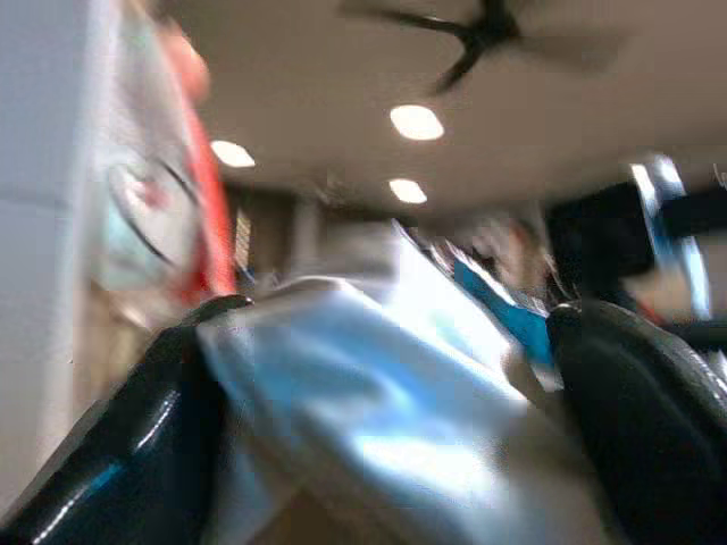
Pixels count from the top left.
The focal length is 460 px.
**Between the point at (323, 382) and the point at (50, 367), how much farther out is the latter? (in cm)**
It's 26.8 cm deeper.

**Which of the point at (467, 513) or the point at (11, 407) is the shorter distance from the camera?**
The point at (467, 513), by the look of it.

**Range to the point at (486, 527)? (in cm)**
6.0 cm.

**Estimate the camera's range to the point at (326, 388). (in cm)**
It's roughly 6.5 cm from the lens.

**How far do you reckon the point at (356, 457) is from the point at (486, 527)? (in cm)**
1.9 cm or so.

